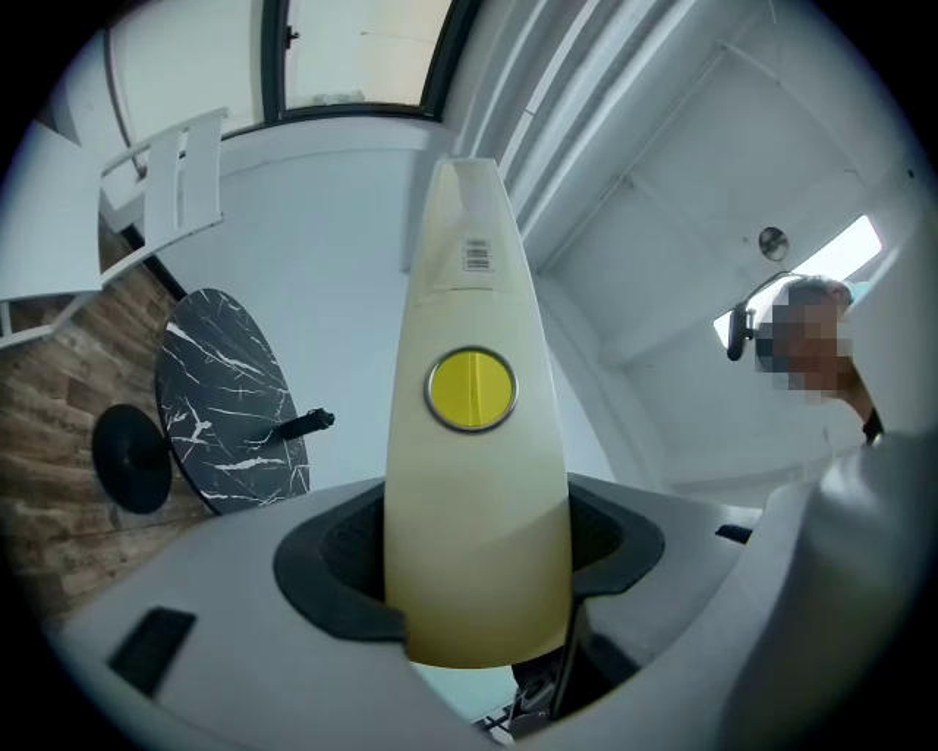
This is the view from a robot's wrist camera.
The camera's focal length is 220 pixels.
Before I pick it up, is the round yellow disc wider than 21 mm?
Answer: yep
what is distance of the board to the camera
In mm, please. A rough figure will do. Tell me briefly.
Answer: About 118 mm.
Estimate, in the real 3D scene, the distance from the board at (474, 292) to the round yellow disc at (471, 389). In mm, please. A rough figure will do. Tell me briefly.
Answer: Roughly 55 mm.
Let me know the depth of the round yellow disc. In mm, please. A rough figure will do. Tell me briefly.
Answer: Approximately 102 mm.
